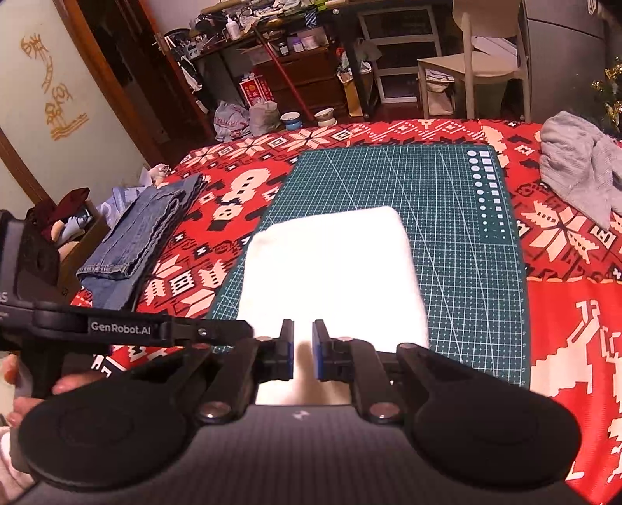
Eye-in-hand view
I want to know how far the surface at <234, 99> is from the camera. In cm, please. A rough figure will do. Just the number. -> 206
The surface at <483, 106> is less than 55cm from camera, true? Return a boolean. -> false
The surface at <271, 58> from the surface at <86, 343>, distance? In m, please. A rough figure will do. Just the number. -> 1.87
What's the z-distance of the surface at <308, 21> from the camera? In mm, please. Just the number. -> 1207
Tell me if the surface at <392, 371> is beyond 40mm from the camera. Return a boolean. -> true
